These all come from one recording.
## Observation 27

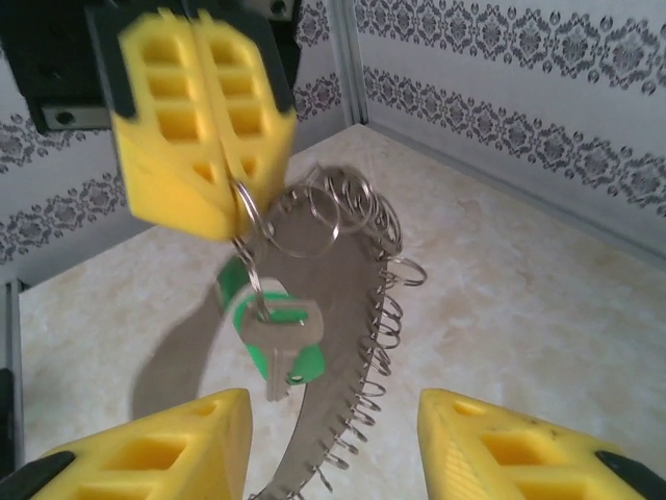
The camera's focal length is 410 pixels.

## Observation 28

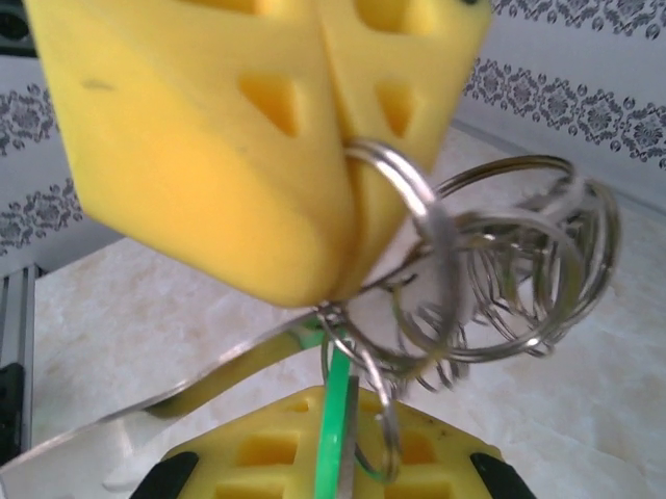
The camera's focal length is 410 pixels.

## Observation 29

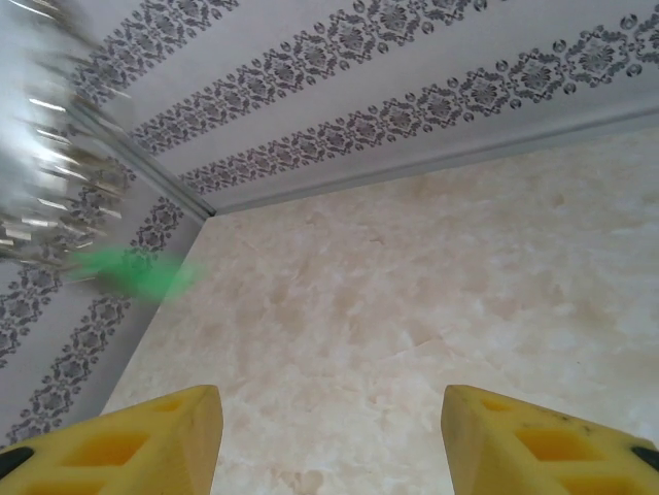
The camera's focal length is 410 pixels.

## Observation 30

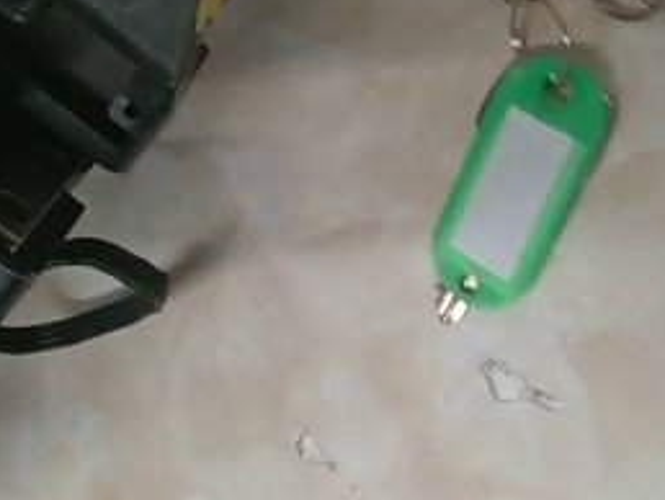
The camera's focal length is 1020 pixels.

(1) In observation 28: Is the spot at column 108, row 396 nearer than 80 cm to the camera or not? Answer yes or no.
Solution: Yes
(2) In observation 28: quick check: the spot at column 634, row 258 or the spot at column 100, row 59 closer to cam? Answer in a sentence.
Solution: Between the spot at column 634, row 258 and the spot at column 100, row 59, the one closer to the camera is the spot at column 100, row 59.
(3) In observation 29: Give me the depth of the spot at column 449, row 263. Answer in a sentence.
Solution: The camera sees the spot at column 449, row 263 at a depth of 47.8 cm.
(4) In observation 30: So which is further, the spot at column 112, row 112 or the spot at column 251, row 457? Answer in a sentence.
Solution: Comparing how far the spot at column 112, row 112 and the spot at column 251, row 457 are from the camera, the farther is the spot at column 251, row 457.
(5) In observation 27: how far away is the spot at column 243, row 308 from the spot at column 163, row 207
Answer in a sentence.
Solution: The estimated distance from the spot at column 243, row 308 to the spot at column 163, row 207 is 3.6 cm.
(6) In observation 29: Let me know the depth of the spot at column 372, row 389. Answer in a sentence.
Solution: The depth at the spot at column 372, row 389 is 44.4 cm.
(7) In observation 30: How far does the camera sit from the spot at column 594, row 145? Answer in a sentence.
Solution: The spot at column 594, row 145 sits 17.8 cm from the camera.
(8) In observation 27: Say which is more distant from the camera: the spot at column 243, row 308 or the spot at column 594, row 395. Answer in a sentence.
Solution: Of the spot at column 243, row 308 and the spot at column 594, row 395, the one farther from the camera is the spot at column 594, row 395.
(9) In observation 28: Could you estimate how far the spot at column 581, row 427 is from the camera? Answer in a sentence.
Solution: The image puts the spot at column 581, row 427 at a depth of 33.2 cm.
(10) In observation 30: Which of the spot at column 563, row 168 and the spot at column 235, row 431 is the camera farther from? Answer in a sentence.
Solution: For the spot at column 563, row 168 versus the spot at column 235, row 431, the deeper object is the spot at column 235, row 431.
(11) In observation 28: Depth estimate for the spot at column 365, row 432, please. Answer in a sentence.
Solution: The depth at the spot at column 365, row 432 is 7.1 cm.
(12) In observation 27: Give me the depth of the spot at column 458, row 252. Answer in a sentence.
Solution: The distance between the lens and the spot at column 458, row 252 is 55.3 cm.
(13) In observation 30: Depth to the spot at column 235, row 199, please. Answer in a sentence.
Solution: Relative to the camera, the spot at column 235, row 199 sits at a depth of 23.8 cm.
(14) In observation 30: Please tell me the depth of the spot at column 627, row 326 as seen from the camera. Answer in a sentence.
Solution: Seen from the camera, the spot at column 627, row 326 lies at a depth of 17.6 cm.
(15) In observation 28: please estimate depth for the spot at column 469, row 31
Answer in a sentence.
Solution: The range from the camera to the spot at column 469, row 31 is 4.9 cm.
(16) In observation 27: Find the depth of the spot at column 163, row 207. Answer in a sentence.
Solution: The camera is separated from the spot at column 163, row 207 by 11.4 cm.
